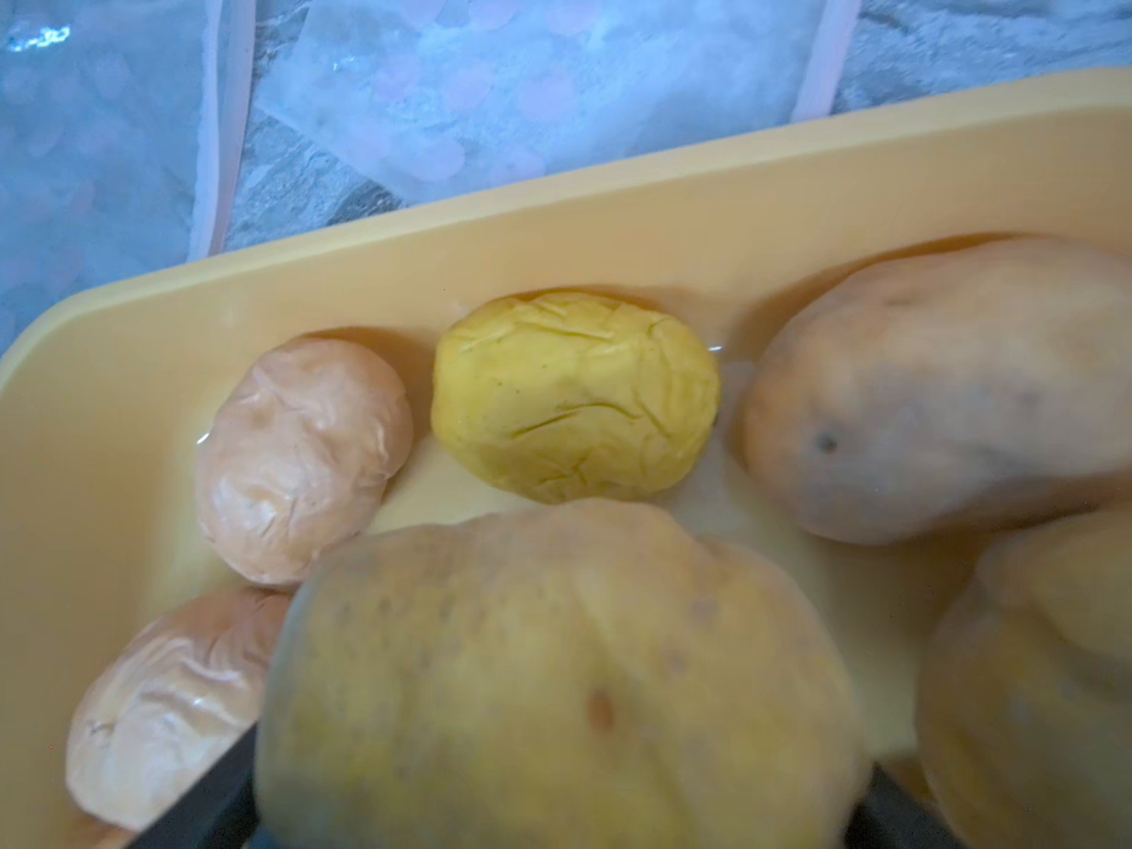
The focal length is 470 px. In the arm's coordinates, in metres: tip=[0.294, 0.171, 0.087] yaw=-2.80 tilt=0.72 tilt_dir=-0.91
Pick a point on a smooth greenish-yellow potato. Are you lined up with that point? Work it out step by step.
Smooth greenish-yellow potato: at (1082, 700)
Spot straight below the gripper: (602, 625)
Gap right in the image ≈ 0.091 m
Gap up in the image ≈ 0.004 m
Image right, in the arm's axes = (cos(yaw), sin(yaw)) = (cos(-2.80), sin(-2.80)) = (-0.942, -0.335)
Image up, in the arm's axes = (-sin(yaw), cos(yaw)) = (0.335, -0.942)
Move = gap right × image right + gap up × image up = 0.091 × (-0.942, -0.335) + 0.004 × (0.335, -0.942) = (-0.084, -0.034) m
Target = tip + move = (0.294, 0.171) + (-0.084, -0.034) = (0.210, 0.137) m
Length of the move = √((-0.084)² + (-0.034)²) = 0.091 m
Lined up (within 0.02 m)? 0.091 ≥ 0.02, so no
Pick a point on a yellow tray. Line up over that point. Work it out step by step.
Yellow tray: at (83, 514)
Spot straight below the gripper: (602, 625)
Gap right in the image ≈ -0.187 m
Gap up in the image ≈ 0.033 m
Image right, in the arm's axes = (cos(yaw), sin(yaw)) = (cos(-2.80), sin(-2.80)) = (-0.942, -0.335)
Image up, in the arm's axes = (-sin(yaw), cos(yaw)) = (0.335, -0.942)
Move = gap right × image right + gap up × image up = -0.187 × (-0.942, -0.335) + 0.033 × (0.335, -0.942) = (0.187, 0.032) m
Target = tip + move = (0.294, 0.171) + (0.187, 0.032) = (0.481, 0.203) m
Length of the move = √(0.187² + 0.032²) = 0.190 m
Already lined up (within 0.02 m)? 0.190 ≥ 0.02, so no
